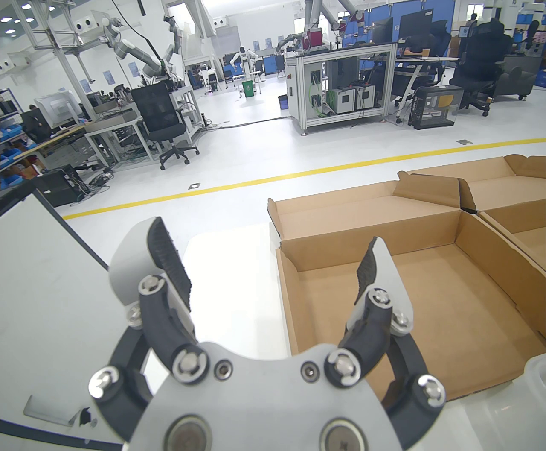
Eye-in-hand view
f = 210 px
The spot at (144, 120) closer than 2 metres to the lens? (Y/N)
N.
Please report the distance between the lens and the spot at (418, 98). Give it in metres.
2.37 metres.
what depth is the spot at (475, 378) at
Give it in metres.
0.20 metres.
